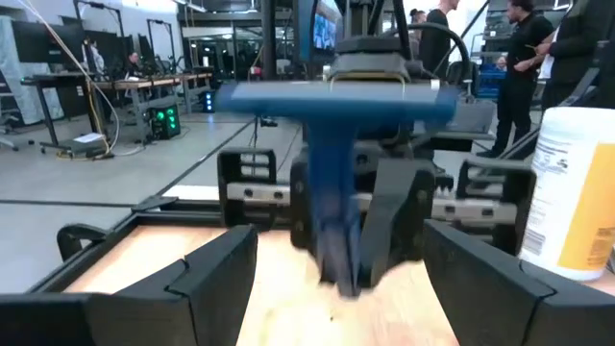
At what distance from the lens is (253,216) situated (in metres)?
0.217

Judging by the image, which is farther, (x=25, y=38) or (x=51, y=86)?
(x=51, y=86)

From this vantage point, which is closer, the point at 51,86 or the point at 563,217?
the point at 563,217

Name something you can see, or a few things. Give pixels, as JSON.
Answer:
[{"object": "T-head", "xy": [331, 101]}]

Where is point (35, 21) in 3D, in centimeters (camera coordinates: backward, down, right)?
(-328.5, -164.2, -292.3)

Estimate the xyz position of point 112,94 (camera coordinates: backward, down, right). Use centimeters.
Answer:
(-392.6, -103.6, -250.7)

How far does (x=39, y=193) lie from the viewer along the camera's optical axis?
2699 mm

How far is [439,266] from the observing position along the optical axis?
0.094 m

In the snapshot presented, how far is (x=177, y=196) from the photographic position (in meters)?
0.597

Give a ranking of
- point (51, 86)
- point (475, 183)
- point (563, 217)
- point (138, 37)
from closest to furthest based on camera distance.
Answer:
point (475, 183)
point (563, 217)
point (51, 86)
point (138, 37)

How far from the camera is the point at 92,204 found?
250.7cm

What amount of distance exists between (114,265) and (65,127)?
4872 millimetres

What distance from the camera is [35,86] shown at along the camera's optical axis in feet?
11.186

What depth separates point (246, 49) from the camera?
5.282m

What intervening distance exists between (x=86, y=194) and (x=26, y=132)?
235.6 cm

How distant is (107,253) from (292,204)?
0.405m

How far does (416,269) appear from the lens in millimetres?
424

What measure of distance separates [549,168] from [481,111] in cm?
58.7
